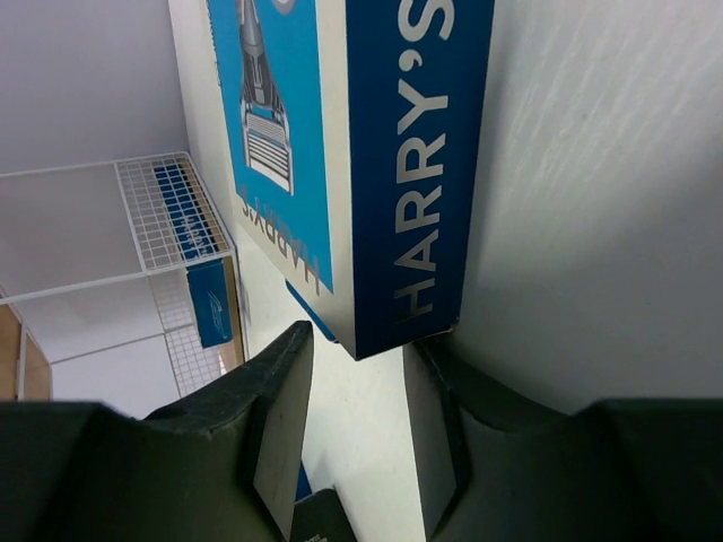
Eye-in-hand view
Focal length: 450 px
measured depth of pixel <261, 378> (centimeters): 9.3
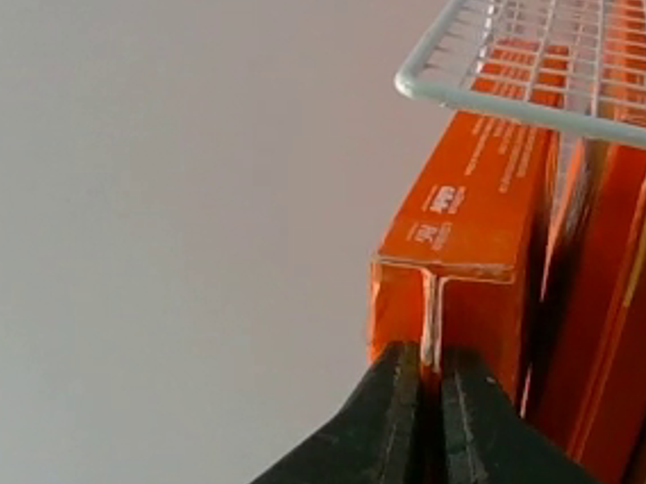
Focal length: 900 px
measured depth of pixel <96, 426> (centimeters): 47.8
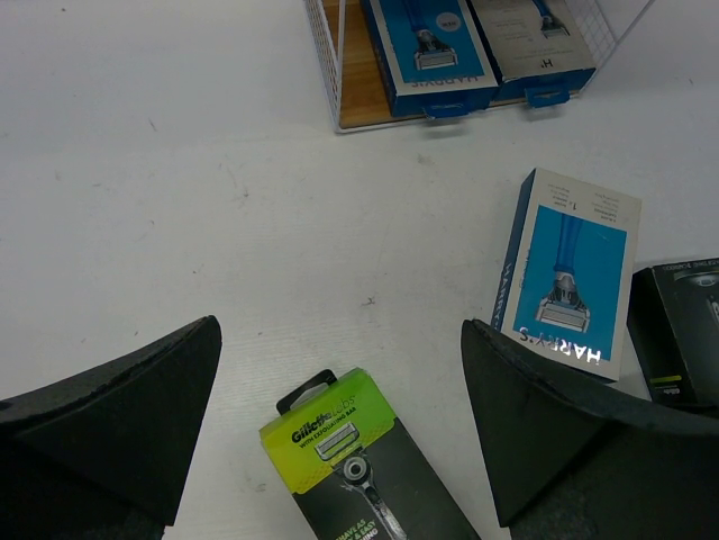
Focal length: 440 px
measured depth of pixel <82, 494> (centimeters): 7.6
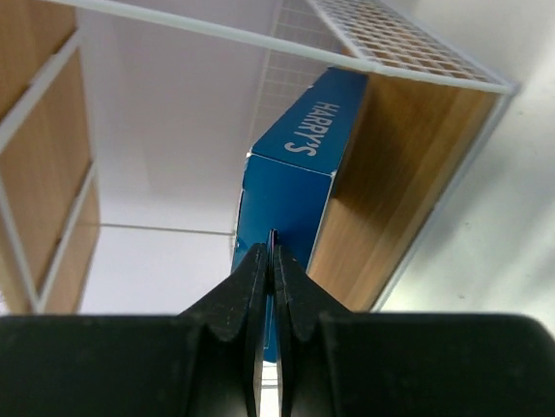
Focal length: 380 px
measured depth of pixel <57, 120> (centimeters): 26.4
